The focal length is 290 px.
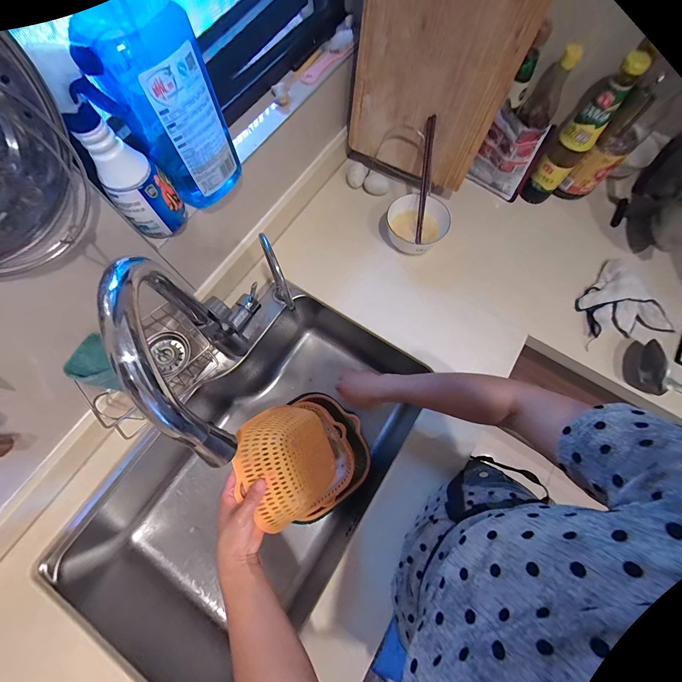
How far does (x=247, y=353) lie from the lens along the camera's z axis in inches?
24.08

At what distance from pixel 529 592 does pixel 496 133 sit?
74.5 centimetres

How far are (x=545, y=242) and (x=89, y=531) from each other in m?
1.183

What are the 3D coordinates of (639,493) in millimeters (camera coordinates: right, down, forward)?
(216, 111, 211)

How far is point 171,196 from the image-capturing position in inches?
15.68

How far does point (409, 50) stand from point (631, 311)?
65.9 centimetres

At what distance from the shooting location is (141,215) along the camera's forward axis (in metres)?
0.386

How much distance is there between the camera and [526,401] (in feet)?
1.169

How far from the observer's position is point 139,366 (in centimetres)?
23.4

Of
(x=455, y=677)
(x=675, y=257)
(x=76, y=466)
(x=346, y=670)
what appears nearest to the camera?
(x=455, y=677)

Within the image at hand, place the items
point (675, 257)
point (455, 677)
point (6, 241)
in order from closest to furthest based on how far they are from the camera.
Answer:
point (455, 677) → point (6, 241) → point (675, 257)

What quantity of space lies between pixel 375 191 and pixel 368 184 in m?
0.023

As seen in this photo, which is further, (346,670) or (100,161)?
(346,670)

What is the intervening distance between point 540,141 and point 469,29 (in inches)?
9.85

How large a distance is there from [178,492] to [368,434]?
0.479 meters

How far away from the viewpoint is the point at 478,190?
0.701 meters

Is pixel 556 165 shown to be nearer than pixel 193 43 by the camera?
No

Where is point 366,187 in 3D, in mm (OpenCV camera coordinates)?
(60, -363, 689)

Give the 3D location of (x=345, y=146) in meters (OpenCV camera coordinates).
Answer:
(0.012, -0.470, 0.704)

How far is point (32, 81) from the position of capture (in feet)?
0.792

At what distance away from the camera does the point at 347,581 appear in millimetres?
495

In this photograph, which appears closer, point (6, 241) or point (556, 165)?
point (6, 241)

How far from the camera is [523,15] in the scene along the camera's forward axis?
0.398 metres
